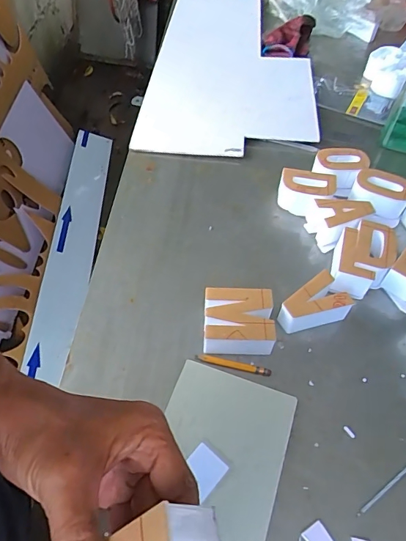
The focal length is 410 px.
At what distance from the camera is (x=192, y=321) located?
1.740ft

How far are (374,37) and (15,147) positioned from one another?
121.1 cm

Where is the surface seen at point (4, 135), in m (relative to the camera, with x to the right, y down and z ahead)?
(-0.707, -0.483, 1.475)

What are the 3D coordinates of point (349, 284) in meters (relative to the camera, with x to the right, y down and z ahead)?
(0.194, 0.019, 0.546)

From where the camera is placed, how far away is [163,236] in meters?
0.63

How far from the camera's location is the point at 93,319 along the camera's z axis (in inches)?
21.45

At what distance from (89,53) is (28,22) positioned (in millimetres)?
477

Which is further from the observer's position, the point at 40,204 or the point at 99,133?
the point at 99,133

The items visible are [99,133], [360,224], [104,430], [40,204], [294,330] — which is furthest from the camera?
[99,133]

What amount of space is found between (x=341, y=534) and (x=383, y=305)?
0.960 ft

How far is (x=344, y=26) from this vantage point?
100.8 cm

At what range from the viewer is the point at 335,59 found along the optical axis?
42.01 inches

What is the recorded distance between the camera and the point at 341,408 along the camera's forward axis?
0.48 m

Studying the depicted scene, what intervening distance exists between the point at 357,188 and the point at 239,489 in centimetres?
48.3

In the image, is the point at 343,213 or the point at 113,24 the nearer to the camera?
the point at 343,213

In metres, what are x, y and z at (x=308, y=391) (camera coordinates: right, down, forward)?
(0.124, 0.142, 0.487)

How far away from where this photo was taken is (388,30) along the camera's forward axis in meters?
1.06

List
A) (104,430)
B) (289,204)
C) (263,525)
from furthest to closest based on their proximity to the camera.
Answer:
(289,204) → (263,525) → (104,430)

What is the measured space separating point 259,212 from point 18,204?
109.6cm

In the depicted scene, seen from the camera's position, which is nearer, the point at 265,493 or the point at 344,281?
the point at 265,493

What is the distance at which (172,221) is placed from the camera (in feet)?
2.11

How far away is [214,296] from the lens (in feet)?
1.67

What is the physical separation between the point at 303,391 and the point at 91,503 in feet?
1.10
